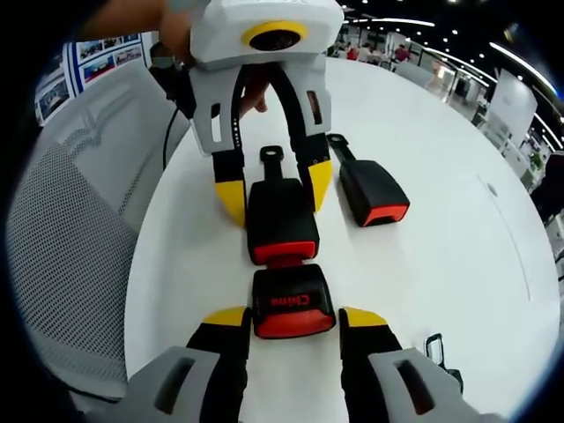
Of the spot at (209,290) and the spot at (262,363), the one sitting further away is the spot at (209,290).
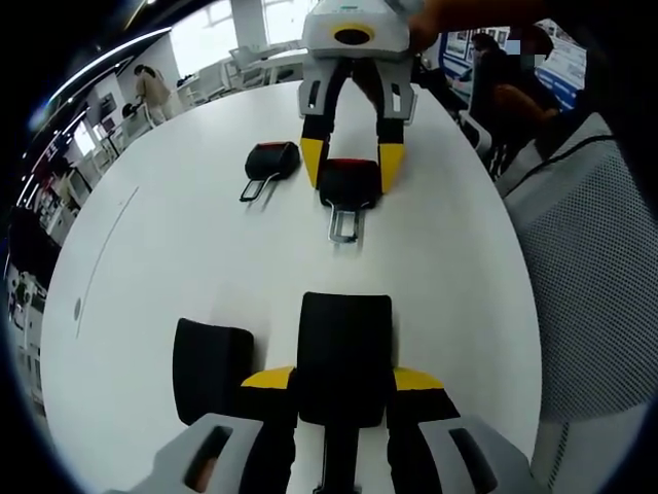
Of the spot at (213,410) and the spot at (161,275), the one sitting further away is the spot at (161,275).
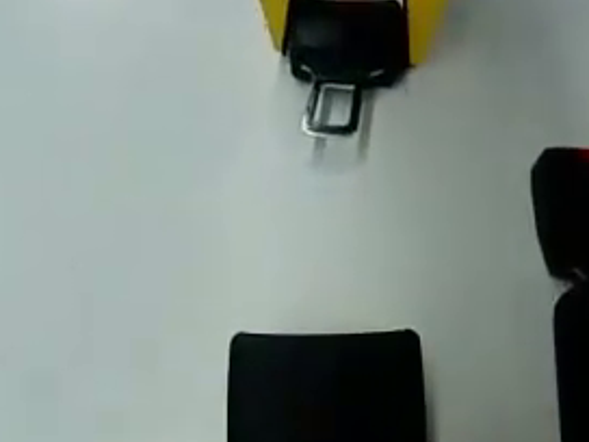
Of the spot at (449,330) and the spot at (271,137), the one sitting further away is the spot at (271,137).
